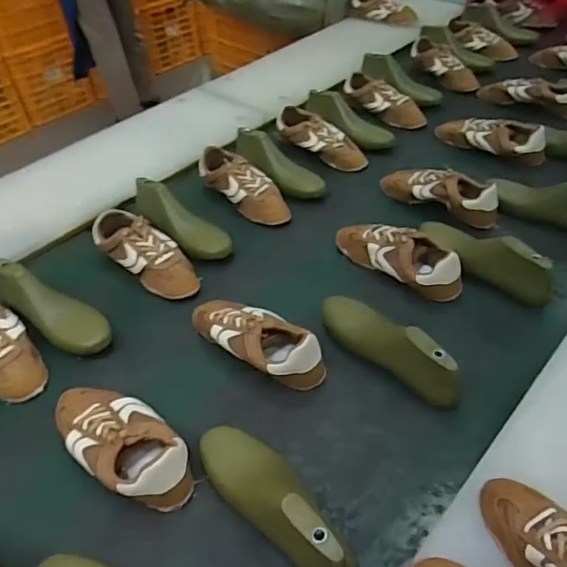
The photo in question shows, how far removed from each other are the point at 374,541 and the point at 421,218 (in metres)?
0.66

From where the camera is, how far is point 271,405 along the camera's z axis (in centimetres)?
74.7

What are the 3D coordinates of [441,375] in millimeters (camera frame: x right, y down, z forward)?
(213, 124, 694)

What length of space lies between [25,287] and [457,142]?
958 millimetres

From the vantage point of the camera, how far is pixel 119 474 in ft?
2.18

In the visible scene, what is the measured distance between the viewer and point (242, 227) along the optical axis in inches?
42.42

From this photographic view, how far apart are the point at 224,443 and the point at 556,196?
2.786 ft

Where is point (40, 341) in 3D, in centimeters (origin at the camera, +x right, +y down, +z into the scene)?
(-38.7, 9.5, 87.0)

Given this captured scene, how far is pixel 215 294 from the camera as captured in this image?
3.196 feet

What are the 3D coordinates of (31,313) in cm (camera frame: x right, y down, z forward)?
(-40.2, 5.0, 87.6)

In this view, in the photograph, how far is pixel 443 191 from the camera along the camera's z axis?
1.02 metres

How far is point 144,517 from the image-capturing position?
665 millimetres

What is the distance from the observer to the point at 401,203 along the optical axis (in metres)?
1.09

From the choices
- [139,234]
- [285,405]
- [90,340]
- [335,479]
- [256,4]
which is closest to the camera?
[335,479]

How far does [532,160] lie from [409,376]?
28.15 inches

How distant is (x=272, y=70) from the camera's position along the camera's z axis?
1549mm

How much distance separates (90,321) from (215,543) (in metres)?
0.41

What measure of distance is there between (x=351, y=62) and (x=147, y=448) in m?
1.27

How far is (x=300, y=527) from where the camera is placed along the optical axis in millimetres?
536

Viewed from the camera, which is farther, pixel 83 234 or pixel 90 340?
pixel 83 234

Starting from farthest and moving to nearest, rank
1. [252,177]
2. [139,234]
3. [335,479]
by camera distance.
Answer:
[252,177] > [139,234] > [335,479]

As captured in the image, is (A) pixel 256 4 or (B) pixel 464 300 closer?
(B) pixel 464 300

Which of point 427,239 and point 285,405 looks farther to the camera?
point 427,239
